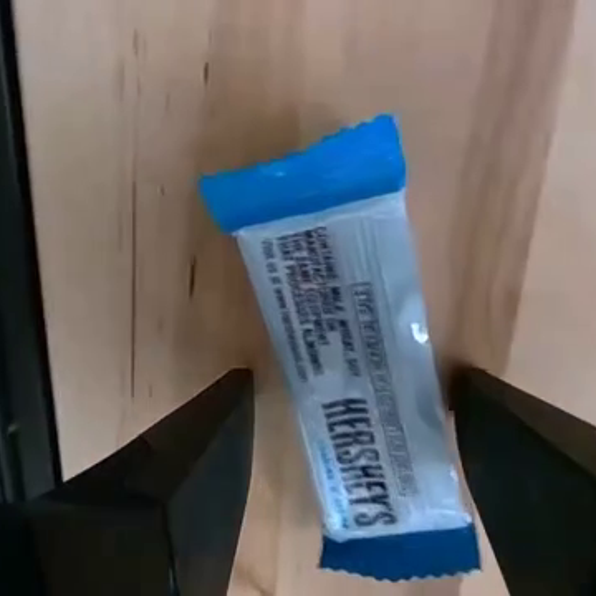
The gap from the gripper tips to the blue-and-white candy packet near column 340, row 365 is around 14 millimeters.
